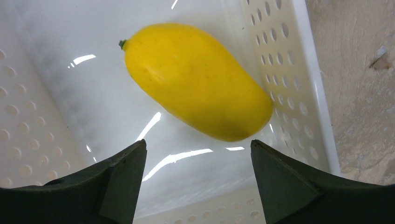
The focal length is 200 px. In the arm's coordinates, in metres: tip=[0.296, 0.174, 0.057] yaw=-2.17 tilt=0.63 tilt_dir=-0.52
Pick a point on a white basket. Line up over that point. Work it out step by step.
White basket: pixel (284, 61)
Spot straight below the gripper: (201, 134)
Error right in the picture ≈ 0.052 m
Error up in the picture ≈ 0.062 m
Picture right, in the arm's axes = (cos(yaw), sin(yaw)) = (cos(-2.17), sin(-2.17)) = (-0.564, -0.826)
Picture up, in the arm's axes = (-sin(yaw), cos(yaw)) = (0.826, -0.564)
Move = error right * picture right + error up * picture up = 0.052 * (-0.564, -0.826) + 0.062 * (0.826, -0.564) = (0.022, -0.078) m
Target = tip + move = (0.296, 0.174) + (0.022, -0.078) = (0.318, 0.096) m
Length of the move = sqrt(0.022^2 + (-0.078)^2) = 0.081 m
Lined up to begin with (within 0.02 m)? 0.081 >= 0.02, so no
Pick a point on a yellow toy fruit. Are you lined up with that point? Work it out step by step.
Yellow toy fruit: pixel (198, 79)
Spot straight below the gripper: (201, 134)
Error right in the picture ≈ 0.000 m
Error up in the picture ≈ 0.051 m
Picture right, in the arm's axes = (cos(yaw), sin(yaw)) = (cos(-2.17), sin(-2.17)) = (-0.564, -0.826)
Picture up, in the arm's axes = (-sin(yaw), cos(yaw)) = (0.826, -0.564)
Move = error right * picture right + error up * picture up = 0.000 * (-0.564, -0.826) + 0.051 * (0.826, -0.564) = (0.042, -0.029) m
Target = tip + move = (0.296, 0.174) + (0.042, -0.029) = (0.338, 0.145) m
Length of the move = sqrt(0.042^2 + (-0.029)^2) = 0.051 m
Lined up (within 0.02 m)? 0.051 >= 0.02, so no
